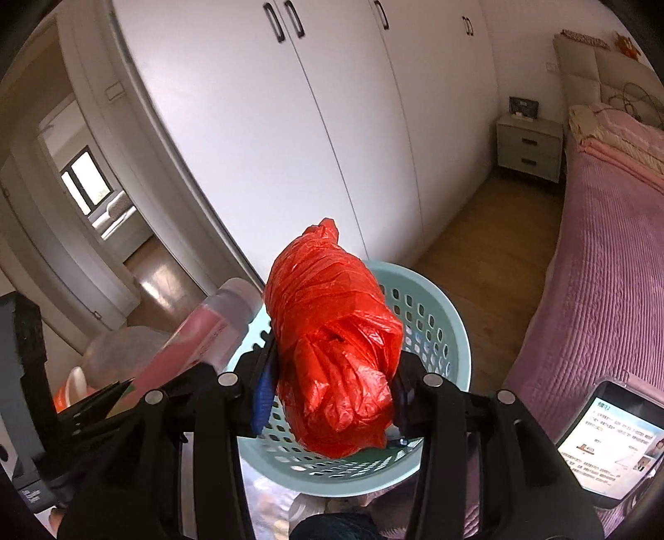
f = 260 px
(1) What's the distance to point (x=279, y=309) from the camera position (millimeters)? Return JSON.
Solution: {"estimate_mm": 110}
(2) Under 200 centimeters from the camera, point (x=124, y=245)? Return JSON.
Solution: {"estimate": false}
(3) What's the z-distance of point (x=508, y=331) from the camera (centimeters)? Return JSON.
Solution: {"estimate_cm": 77.9}
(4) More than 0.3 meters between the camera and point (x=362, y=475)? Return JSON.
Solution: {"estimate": false}
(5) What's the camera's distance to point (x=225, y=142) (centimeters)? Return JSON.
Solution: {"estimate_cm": 43.3}
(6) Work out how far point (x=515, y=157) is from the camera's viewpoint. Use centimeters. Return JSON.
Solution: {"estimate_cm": 124.2}
